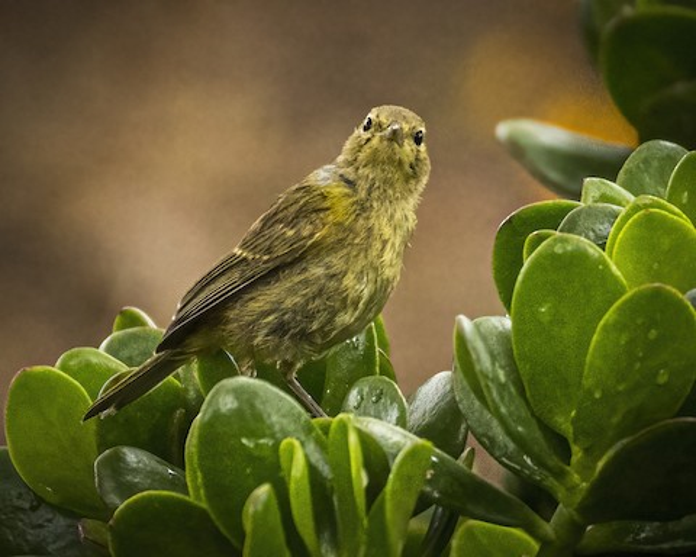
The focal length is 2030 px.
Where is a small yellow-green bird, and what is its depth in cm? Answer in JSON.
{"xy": [305, 263], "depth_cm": 47.9}
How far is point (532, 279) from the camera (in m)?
0.288
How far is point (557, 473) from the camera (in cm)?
29.2
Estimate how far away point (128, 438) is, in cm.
31.2
